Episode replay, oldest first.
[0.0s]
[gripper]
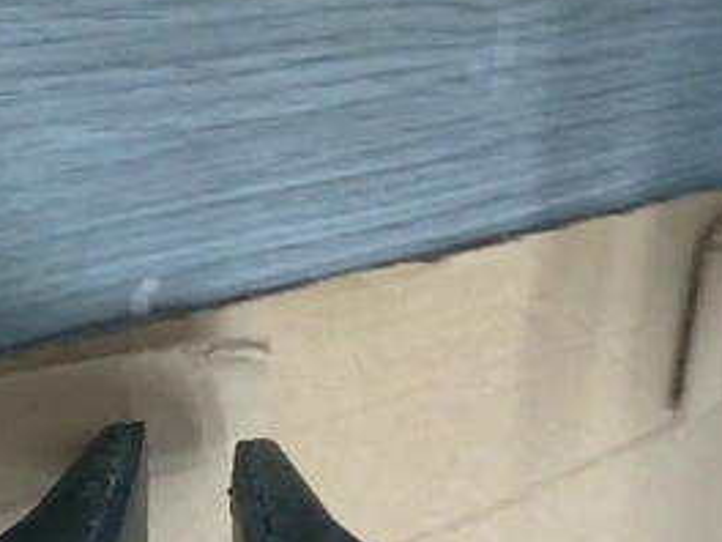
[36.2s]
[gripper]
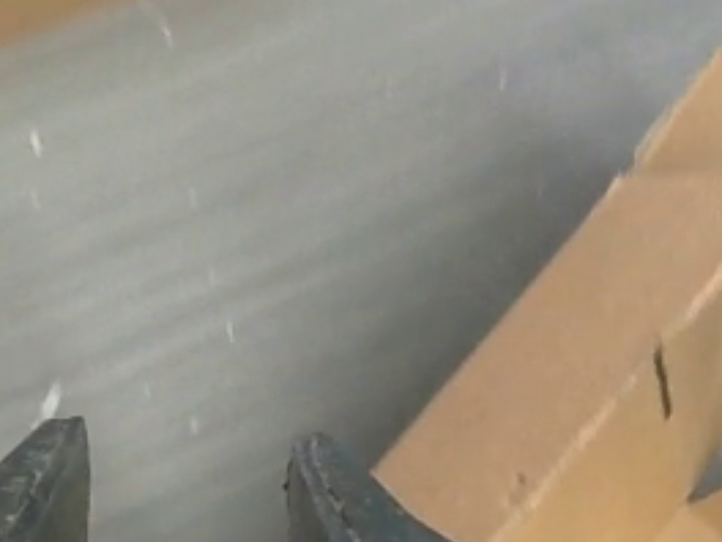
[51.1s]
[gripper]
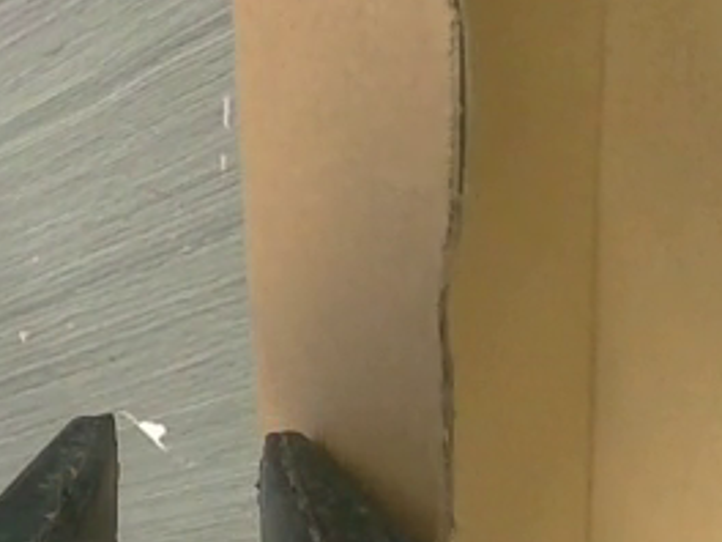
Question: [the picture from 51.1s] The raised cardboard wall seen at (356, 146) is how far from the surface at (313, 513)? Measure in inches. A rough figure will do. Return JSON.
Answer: {"estimate_in": 2}

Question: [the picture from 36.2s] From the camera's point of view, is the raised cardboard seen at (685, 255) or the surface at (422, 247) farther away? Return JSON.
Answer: {"estimate": "surface at (422, 247)"}

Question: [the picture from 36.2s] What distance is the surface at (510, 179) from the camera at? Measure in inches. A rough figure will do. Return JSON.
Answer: {"estimate_in": 19}

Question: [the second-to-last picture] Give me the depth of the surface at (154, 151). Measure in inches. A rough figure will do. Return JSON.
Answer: {"estimate_in": 19}

